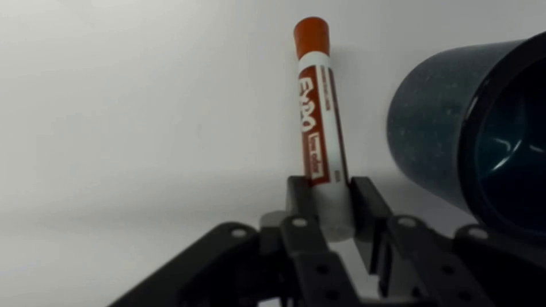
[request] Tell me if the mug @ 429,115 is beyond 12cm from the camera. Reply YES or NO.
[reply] YES
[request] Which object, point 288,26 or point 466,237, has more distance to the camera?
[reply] Point 288,26
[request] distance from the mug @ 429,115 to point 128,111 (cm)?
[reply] 17.2cm
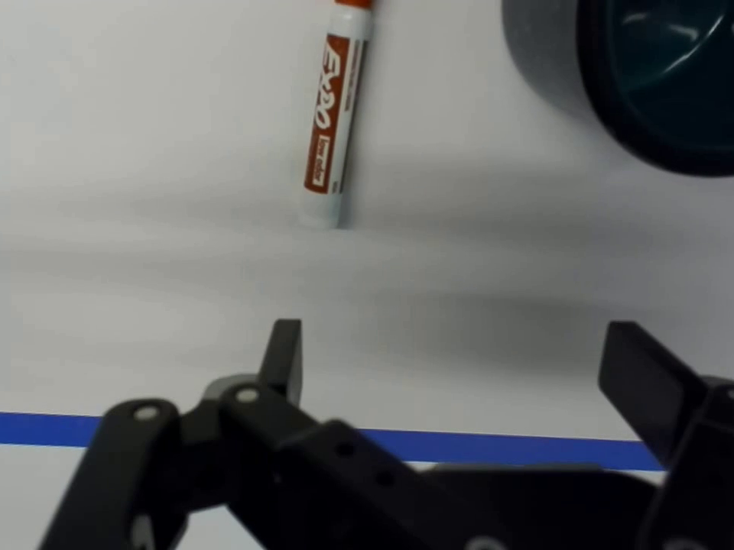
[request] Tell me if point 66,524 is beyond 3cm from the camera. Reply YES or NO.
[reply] YES
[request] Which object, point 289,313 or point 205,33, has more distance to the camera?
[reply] Point 289,313
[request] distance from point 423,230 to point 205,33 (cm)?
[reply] 12.9cm
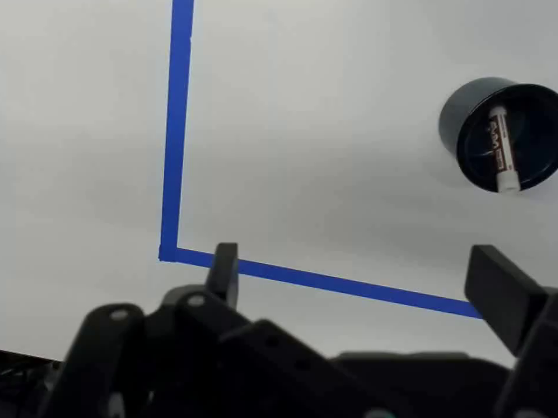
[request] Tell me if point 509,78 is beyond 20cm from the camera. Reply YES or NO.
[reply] YES
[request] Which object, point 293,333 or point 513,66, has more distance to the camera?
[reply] Point 293,333
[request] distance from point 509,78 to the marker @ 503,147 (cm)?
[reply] 7.8cm
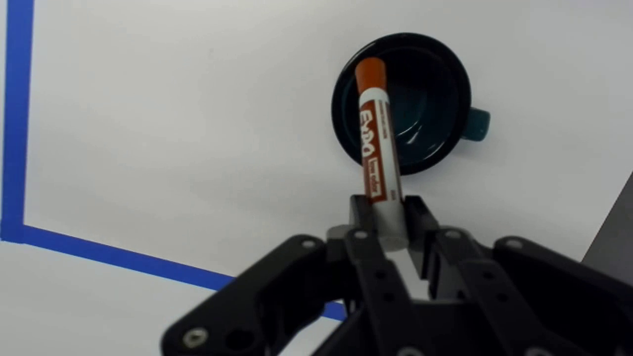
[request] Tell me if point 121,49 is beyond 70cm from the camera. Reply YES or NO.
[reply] NO
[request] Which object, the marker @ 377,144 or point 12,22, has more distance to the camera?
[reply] Point 12,22
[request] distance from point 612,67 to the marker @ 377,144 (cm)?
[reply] 29.2cm
